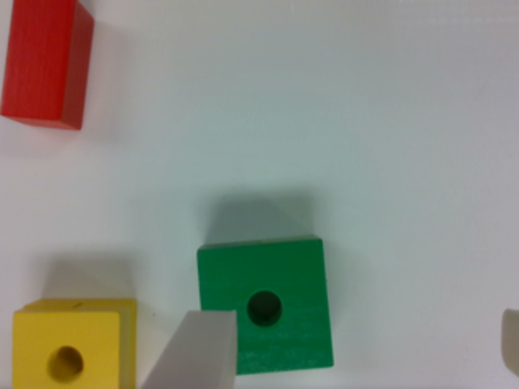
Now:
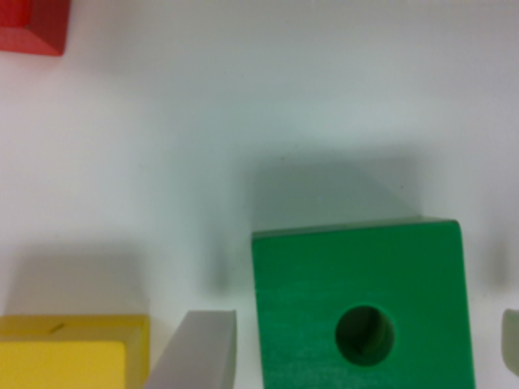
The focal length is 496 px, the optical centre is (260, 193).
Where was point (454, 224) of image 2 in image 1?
[319, 241]
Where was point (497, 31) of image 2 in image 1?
[362, 115]
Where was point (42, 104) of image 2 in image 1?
[67, 161]
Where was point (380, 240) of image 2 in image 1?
[274, 251]
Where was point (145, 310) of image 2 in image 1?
[133, 295]
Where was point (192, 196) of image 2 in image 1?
[164, 221]
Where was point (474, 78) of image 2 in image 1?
[347, 145]
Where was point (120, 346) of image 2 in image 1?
[117, 314]
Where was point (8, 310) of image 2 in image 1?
[44, 295]
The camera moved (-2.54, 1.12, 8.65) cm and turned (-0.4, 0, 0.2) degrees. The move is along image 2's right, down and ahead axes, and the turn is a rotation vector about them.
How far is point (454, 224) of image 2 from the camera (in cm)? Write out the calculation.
Same point in image 1: (319, 241)
Lens distortion: small
Without the rotation = (319, 241) rotated by (0.4, 0, -0.2) degrees = (319, 237)
Parallax in x = 319 − 454 = -135 px
Pixels from centre = 319 − 260 = 59 px
Depth = (focal length × move right − pixels from centre × move ahead) / parallax = (496 × (-2.54) − 59 × 8.65) / (-135) = (-1259.84 − 510.35) / (-135) = -1770.19 / (-135) = 13.1 cm
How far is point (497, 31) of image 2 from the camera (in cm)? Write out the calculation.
Same point in image 1: (362, 115)
Lens distortion: small
Without the rotation = (362, 115) rotated by (0.4, 0, -0.2) degrees = (362, 111)
Parallax in x = 362 − 497 = -135 px
Pixels from centre = 362 − 260 = 102 px
Depth = (focal length × move right − pixels from centre × move ahead) / parallax = (496 × (-2.54) − 102 × 8.65) / (-135) = (-1259.84 − 882.3) / (-135) = -2142.14 / (-135) = 15.9 cm
